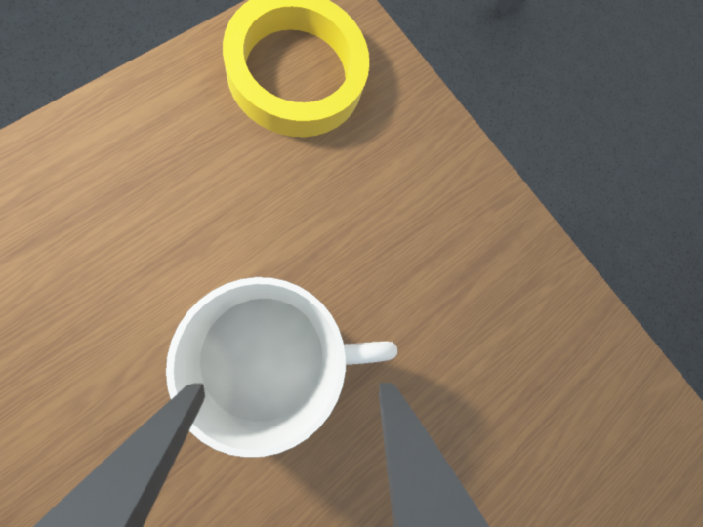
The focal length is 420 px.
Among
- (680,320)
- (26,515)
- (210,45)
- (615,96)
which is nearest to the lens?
(26,515)

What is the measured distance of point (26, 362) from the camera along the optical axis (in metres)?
0.257

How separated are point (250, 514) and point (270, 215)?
19.4 centimetres

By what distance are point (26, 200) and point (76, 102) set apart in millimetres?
74

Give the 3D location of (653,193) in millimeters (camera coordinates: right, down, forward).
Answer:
(1064, -246, 1492)

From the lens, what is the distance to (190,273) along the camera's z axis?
0.929 feet

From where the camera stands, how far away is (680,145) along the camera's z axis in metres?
1.552

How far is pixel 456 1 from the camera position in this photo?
4.885ft

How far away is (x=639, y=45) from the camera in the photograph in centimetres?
160.4

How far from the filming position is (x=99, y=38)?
1237mm

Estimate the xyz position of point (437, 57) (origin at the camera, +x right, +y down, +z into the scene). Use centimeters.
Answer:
(29.2, -69.9, 143.4)

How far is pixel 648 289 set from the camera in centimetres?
141.8

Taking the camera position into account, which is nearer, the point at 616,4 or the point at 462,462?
the point at 462,462

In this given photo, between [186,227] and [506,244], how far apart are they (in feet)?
0.775

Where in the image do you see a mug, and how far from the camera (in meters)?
(263, 365), 0.277 meters

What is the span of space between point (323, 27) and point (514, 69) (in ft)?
4.572

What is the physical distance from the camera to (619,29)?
160.1 centimetres

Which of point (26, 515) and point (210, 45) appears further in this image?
point (210, 45)
